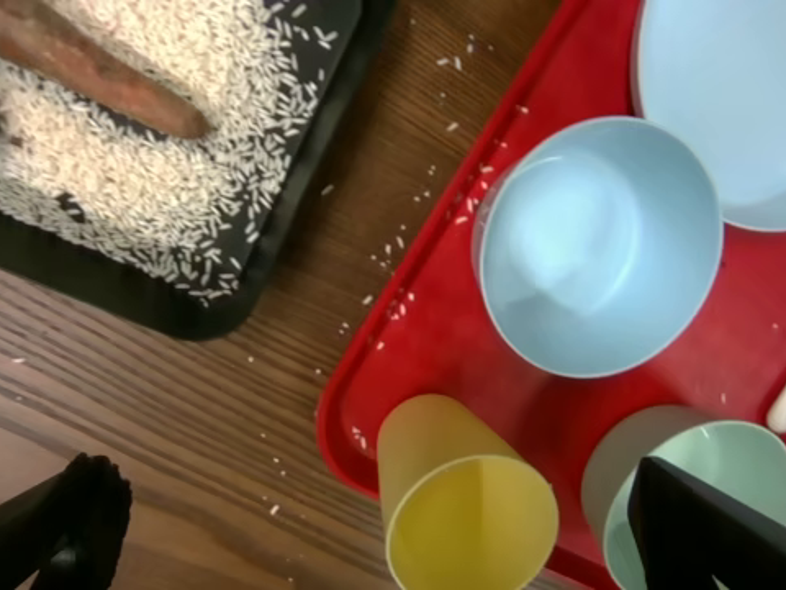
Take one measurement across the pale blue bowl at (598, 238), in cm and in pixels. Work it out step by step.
Real size ≈ 11.3 cm
Opposite edges: (521, 160), (677, 333)
Apparent size = √((677 − 521)² + (333 − 160)²) = 233 px
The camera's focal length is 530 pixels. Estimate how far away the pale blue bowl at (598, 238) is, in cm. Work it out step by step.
Distance = focal length × real size ÷ apparent size = 530 × 11.3 ÷ 233 = 25.7 cm
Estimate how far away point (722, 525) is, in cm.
7.0
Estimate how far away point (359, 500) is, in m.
0.310
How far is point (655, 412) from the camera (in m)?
0.305
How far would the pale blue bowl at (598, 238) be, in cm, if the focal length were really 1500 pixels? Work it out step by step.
Distance = focal length × real size ÷ apparent size = 1500 × 11.3 ÷ 233 = 72.7 cm
